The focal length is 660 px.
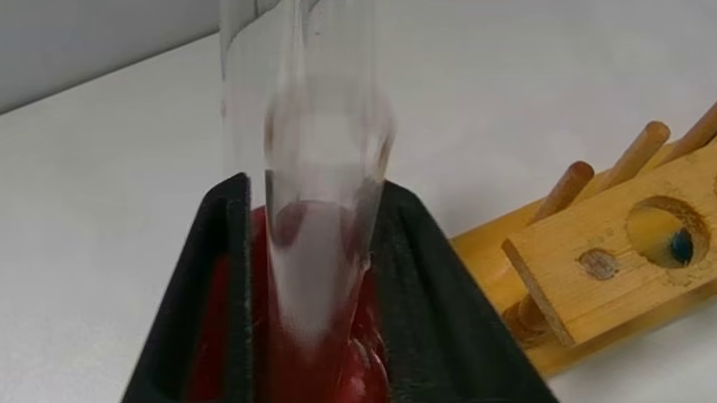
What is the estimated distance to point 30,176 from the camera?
0.30 meters

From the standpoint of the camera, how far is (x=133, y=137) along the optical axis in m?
0.31

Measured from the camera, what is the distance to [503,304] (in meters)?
0.25

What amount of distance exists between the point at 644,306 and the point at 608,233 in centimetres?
2.2

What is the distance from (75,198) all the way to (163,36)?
0.10m

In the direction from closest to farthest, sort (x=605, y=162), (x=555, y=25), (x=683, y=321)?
1. (x=683, y=321)
2. (x=605, y=162)
3. (x=555, y=25)

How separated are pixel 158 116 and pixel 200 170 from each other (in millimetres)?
39

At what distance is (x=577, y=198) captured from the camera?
0.24 m

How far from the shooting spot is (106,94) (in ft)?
1.05

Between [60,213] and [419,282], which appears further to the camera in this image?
[60,213]

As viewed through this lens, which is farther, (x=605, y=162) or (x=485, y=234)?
(x=605, y=162)

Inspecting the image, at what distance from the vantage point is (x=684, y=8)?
1.184 feet

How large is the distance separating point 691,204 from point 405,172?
4.99 inches

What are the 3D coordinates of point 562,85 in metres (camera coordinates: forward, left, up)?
(0.335, -0.095, 0.055)

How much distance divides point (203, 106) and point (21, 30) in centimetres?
9.1

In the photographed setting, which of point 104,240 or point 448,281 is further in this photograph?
point 104,240

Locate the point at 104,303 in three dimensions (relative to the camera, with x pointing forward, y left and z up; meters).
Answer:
(0.271, 0.109, -0.044)

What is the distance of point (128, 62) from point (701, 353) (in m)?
0.29

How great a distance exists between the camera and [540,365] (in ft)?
0.85

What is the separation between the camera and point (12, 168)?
29.9 centimetres

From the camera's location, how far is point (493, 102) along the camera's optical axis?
0.33 meters

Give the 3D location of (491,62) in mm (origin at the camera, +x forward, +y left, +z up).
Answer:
(340, -63, 68)

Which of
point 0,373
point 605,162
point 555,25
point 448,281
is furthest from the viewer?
point 555,25
